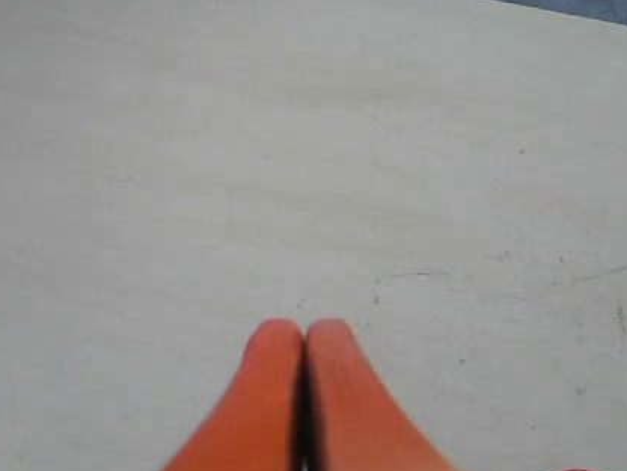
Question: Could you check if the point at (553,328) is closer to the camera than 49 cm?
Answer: yes

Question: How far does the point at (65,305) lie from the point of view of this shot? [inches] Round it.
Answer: 13 in

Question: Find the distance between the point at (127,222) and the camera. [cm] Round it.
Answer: 37 cm

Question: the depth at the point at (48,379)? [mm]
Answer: 302 mm

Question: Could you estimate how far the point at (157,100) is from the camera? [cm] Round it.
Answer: 46 cm

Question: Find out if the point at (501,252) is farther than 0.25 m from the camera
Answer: yes

